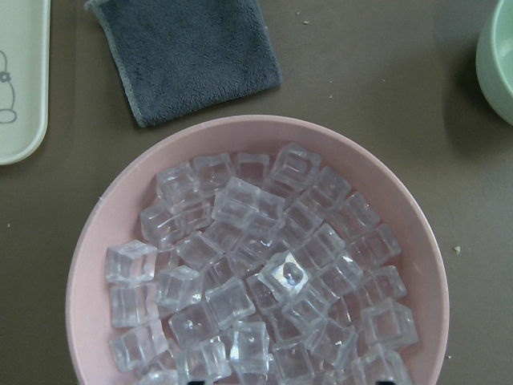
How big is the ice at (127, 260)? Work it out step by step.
Actual span: about 2.9 cm
Endpoints: (106, 260), (154, 262)
Apparent span = sqrt((154 - 106)^2 + (262 - 260)^2) = 48 px
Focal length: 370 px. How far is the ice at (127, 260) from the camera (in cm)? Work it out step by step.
Depth = focal length * actual span / apparent span = 370 * 2.9 / 48 = 22.4 cm
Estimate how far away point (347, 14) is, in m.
0.314
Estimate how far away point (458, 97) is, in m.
0.306
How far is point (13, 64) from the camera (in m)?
0.305
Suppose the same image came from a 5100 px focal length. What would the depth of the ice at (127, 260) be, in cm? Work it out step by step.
Depth = focal length * actual span / apparent span = 5100 * 2.9 / 48 = 308.1 cm
